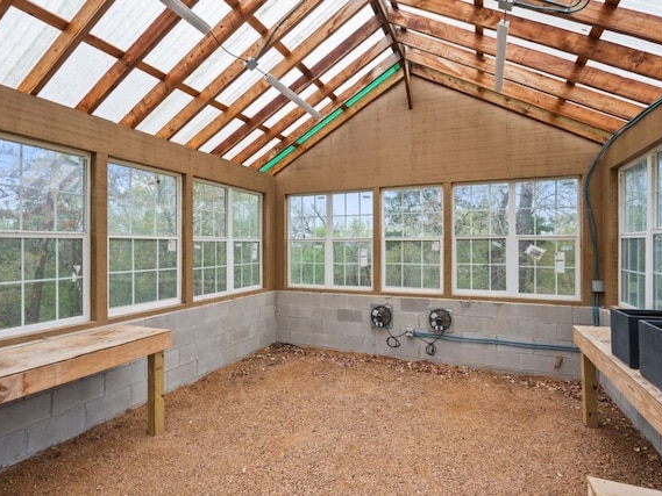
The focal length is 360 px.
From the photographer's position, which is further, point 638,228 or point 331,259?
point 331,259

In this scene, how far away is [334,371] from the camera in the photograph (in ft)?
14.9

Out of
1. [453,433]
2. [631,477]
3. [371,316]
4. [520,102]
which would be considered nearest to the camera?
[631,477]

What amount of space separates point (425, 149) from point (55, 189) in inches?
157

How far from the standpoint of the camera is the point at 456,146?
4571mm

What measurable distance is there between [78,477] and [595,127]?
5.51 meters

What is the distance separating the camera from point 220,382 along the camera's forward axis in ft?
13.9

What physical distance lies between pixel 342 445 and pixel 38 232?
2.95 metres

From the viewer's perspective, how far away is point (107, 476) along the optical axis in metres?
2.54

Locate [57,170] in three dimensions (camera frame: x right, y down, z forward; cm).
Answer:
(-230, -66, 316)

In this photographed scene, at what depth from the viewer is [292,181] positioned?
18.4 feet

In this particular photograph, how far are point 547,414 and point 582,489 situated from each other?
111cm

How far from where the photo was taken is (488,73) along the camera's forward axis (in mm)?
3639

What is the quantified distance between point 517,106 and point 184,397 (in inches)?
197

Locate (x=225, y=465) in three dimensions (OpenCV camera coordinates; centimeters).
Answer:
(-75, 155, 262)

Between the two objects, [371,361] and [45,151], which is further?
[371,361]

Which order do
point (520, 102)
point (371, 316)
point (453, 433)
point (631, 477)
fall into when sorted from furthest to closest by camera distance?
point (371, 316) > point (520, 102) > point (453, 433) > point (631, 477)

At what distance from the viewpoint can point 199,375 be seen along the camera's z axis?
4.37 meters

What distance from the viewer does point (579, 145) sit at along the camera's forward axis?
405cm

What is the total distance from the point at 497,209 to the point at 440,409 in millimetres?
2535

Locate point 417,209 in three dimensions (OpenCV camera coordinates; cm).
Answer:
(119, -52, 490)

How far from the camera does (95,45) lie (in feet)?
9.10
